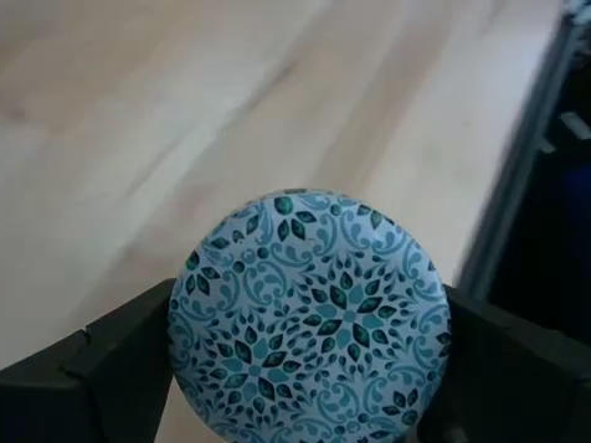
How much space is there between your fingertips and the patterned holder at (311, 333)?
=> About 2.5 centimeters straight-line.
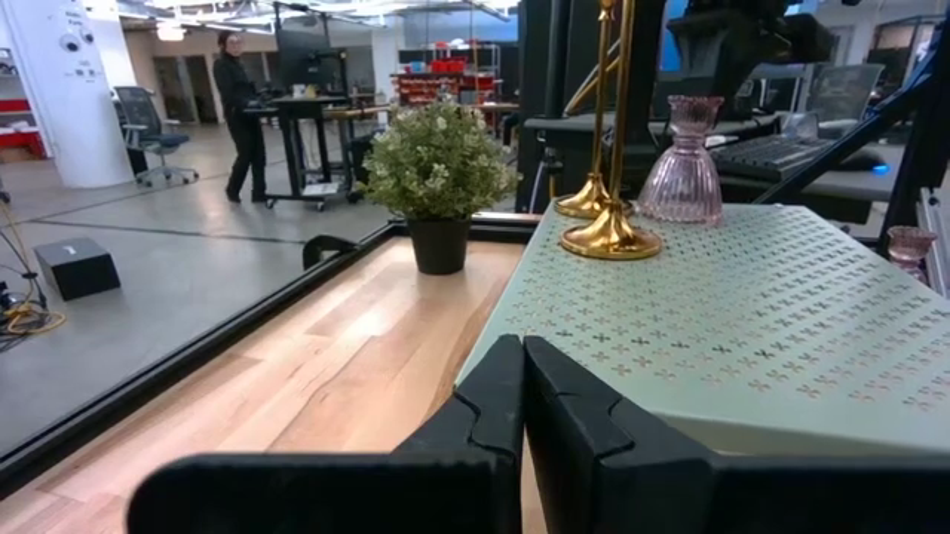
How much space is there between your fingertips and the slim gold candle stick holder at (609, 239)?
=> About 21.0 centimeters straight-line.
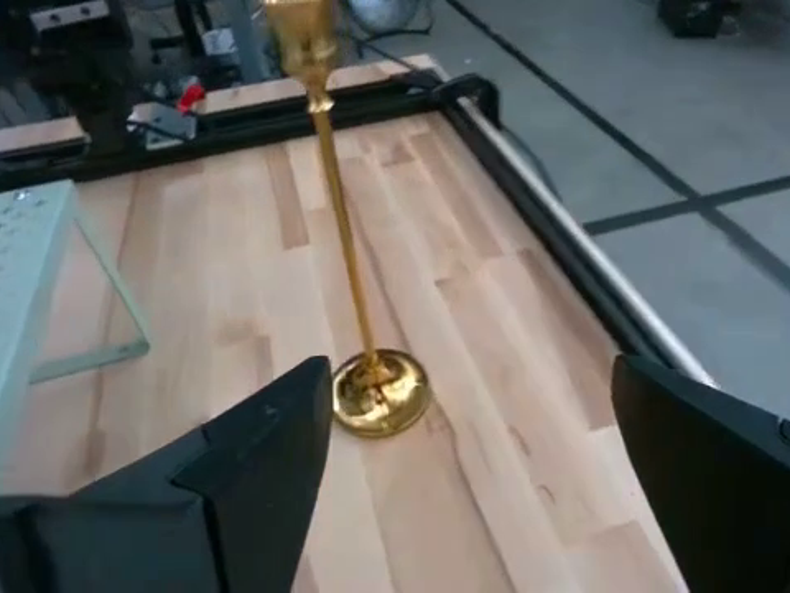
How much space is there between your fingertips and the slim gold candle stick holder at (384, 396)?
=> About 23.6 centimeters straight-line.
